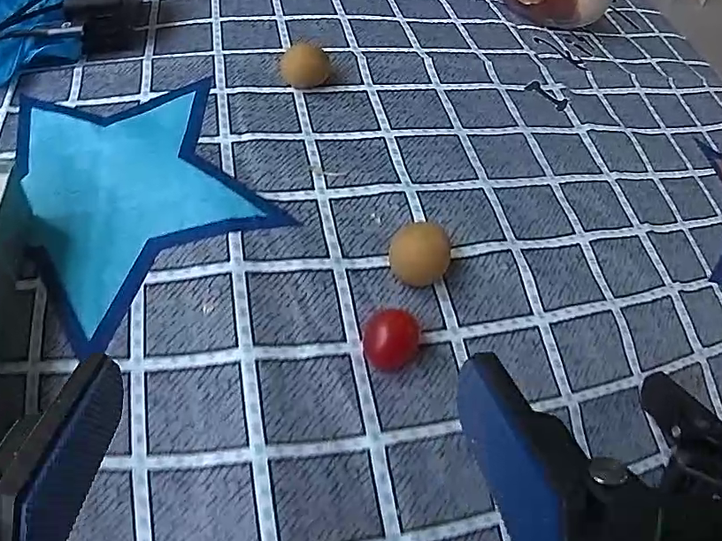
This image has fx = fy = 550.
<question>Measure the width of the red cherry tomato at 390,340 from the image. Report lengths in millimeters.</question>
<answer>22</answer>
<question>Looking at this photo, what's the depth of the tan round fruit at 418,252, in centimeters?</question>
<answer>21.4</answer>
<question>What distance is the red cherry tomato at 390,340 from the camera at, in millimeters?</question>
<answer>193</answer>
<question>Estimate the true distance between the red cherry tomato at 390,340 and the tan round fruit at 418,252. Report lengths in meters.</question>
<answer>0.040</answer>
